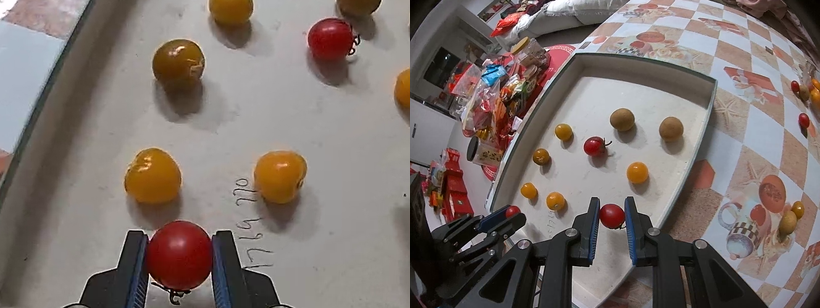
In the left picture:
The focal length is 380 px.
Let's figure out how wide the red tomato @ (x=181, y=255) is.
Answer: 0.022 metres.
